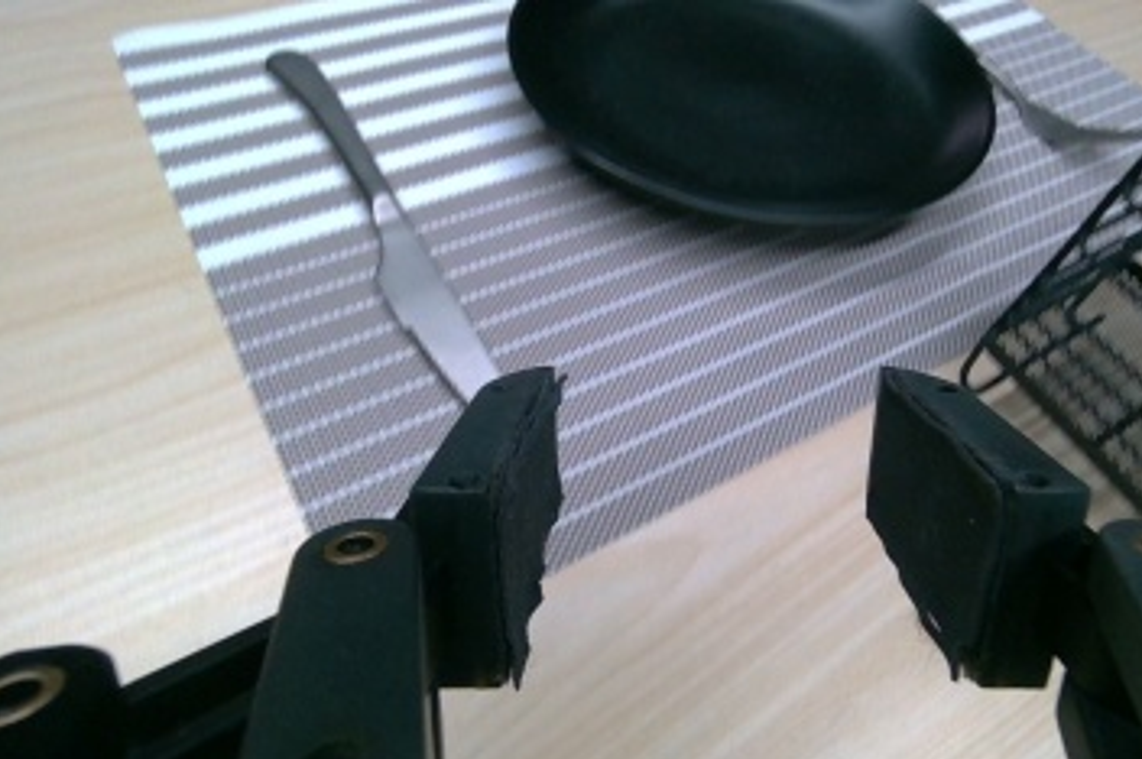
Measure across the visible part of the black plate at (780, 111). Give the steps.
Real size ~ 19.0 cm
Edge pixels: (540, 113), (994, 113)
Size in pixels = 994 - 540 = 454 px
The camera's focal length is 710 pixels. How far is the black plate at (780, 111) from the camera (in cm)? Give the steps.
Distance = focal length * real size / size in pixels = 710 * 19.0 / 454 = 29.7 cm
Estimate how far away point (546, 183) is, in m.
0.282
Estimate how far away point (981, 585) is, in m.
0.076
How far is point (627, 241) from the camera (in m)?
0.269
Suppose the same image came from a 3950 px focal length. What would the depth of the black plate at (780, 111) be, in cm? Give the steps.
Distance = focal length * real size / size in pixels = 3950 * 19.0 / 454 = 165.3 cm
